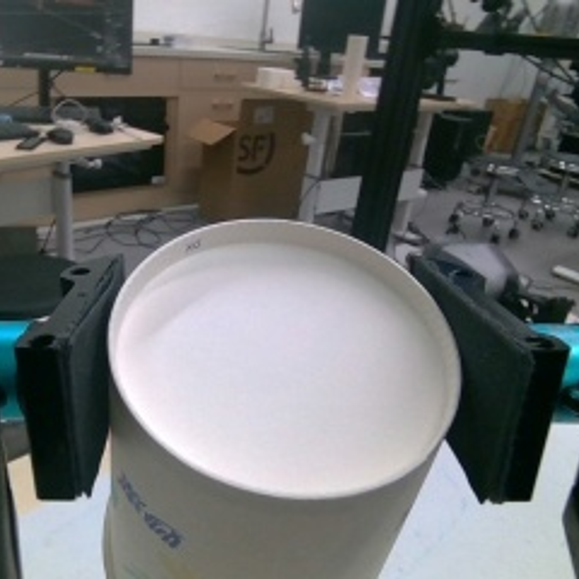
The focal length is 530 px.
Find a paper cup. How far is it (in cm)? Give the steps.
Position in the image: (285, 353)
Opposite edges: (112, 397), (455, 405)
Size in the image = √((455 - 112)² + (405 - 397)²) = 343 px
Actual size ≈ 5.1 cm
Depth = focal length · actual size / size in the image = 530 · 5.1 / 343 = 7.9 cm
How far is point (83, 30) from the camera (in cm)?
169.2
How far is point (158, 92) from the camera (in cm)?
264.4
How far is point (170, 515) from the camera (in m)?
0.073
